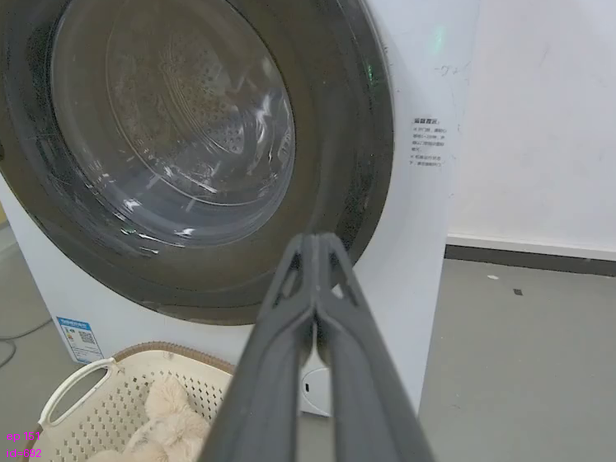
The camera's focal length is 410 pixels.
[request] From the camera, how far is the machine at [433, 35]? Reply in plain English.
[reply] That's 0.324 metres.
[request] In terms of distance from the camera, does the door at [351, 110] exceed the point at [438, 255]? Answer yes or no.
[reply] no
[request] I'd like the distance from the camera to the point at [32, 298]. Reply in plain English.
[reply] Around 0.945 metres.
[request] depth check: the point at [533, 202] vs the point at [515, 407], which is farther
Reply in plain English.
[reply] The point at [533, 202].
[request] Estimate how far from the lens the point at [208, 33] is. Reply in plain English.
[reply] Around 0.405 metres.
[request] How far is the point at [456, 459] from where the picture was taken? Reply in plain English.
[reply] 0.583 metres, roughly.
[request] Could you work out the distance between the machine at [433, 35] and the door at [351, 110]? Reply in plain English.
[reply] Looks like 0.089 metres.
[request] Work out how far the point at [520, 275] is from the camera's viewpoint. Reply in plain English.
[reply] 0.945 metres.
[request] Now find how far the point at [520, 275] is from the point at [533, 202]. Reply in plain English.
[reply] roughly 0.180 metres
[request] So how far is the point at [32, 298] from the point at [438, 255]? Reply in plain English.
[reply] 0.953 metres
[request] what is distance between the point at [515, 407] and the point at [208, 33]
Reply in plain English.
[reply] That's roughly 0.700 metres.
